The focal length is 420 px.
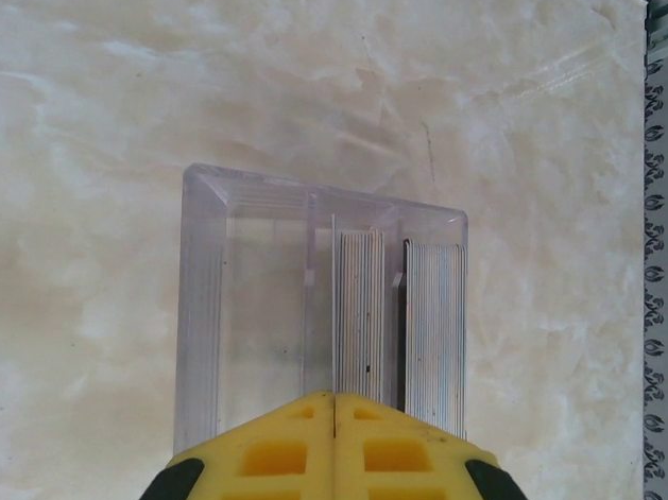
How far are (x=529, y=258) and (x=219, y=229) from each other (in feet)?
0.551

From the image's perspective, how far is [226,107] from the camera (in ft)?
0.540

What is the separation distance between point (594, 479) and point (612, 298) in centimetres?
10.8

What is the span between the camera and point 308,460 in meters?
0.064

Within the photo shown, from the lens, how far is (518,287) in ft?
0.740

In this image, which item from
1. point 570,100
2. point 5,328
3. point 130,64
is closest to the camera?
point 5,328

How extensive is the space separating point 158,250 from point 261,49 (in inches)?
3.62

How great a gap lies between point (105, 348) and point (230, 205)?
0.220 ft

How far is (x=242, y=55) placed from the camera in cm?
16.9

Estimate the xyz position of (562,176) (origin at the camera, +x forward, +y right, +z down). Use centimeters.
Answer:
(24.6, 13.5, -4.3)

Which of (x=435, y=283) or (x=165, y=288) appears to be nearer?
(x=165, y=288)

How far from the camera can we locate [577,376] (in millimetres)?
241

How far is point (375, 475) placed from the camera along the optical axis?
0.060 meters

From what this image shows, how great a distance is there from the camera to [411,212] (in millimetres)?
187

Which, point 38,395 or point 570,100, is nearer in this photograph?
point 38,395

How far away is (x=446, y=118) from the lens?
212 mm

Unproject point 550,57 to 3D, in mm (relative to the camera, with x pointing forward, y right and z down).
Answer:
(249, 129, -115)
